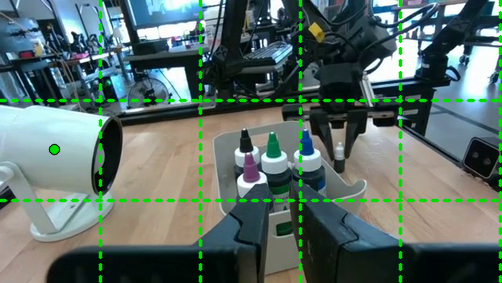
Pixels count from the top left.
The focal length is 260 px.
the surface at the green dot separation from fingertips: 29.6 centimetres.
